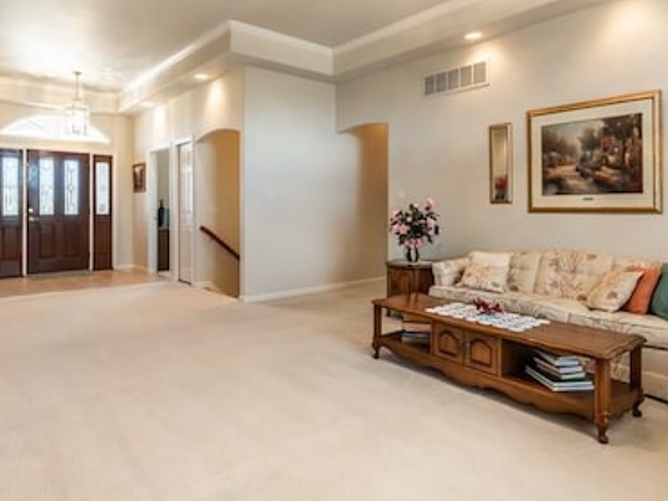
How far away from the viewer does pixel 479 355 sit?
3209 millimetres

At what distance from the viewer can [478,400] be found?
3145mm

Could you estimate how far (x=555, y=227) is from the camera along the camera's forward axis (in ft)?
14.7

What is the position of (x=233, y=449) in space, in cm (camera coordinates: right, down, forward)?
(-50, 98, 253)

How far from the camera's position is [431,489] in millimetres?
2199

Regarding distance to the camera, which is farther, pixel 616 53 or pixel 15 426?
pixel 616 53

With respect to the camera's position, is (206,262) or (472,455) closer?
(472,455)

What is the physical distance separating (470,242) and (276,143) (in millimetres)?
2750

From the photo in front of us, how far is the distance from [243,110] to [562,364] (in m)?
4.53

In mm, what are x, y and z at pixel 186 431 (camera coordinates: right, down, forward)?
(-790, 955, 2715)

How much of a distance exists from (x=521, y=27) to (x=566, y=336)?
310 cm

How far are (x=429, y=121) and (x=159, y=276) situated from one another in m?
5.13

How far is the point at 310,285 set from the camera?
22.2 ft

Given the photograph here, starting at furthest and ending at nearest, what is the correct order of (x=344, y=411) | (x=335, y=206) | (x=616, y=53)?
(x=335, y=206) > (x=616, y=53) > (x=344, y=411)

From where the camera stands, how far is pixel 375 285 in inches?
290

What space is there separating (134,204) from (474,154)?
21.7 feet

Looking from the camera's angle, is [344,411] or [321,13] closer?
[344,411]

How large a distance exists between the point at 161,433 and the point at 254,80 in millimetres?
4452

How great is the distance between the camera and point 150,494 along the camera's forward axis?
7.07 feet

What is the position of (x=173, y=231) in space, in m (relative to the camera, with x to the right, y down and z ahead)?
(-2.50, -0.32, 7.59)

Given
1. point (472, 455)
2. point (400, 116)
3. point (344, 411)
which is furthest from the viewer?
point (400, 116)

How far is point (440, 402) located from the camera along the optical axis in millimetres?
3110

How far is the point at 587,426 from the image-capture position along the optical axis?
9.20 ft
